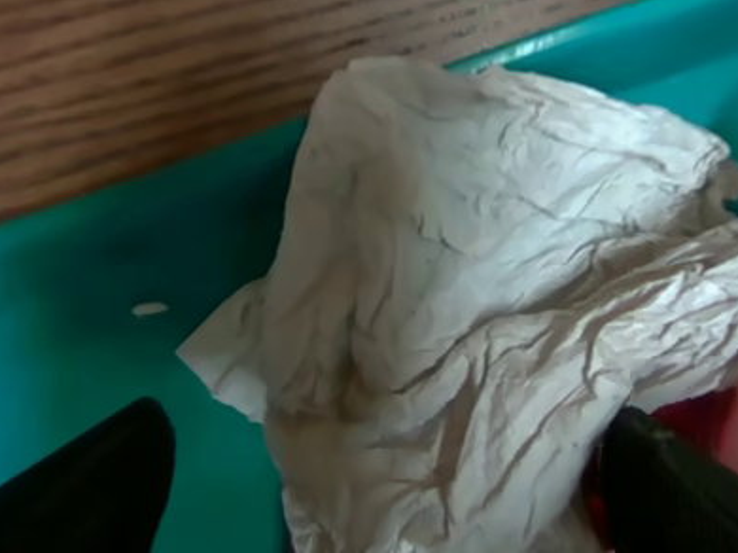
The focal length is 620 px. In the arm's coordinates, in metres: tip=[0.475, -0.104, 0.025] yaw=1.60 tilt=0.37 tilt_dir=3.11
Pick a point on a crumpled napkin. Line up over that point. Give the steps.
Crumpled napkin: pixel (504, 288)
Spot straight below the gripper: (383, 432)
Error right in the image ≈ 0.018 m
Error up in the image ≈ 0.023 m
Image right, in the arm's axes = (cos(yaw), sin(yaw)) = (cos(1.60), sin(1.60)) = (-0.029, 1.000)
Image up, in the arm's axes = (-sin(yaw), cos(yaw)) = (-1.000, -0.029)
Move = error right × image right + error up × image up = 0.018 × (-0.029, 1.000) + 0.023 × (-1.000, -0.029) = (-0.024, 0.017) m
New position = tip + move = (0.475, -0.104) + (-0.024, 0.017) = (0.451, -0.087) m
Length of the move = √((-0.024)² + 0.017²) = 0.029 m
Already lined up (within 0.02 m)? 0.029 ≥ 0.02, so no
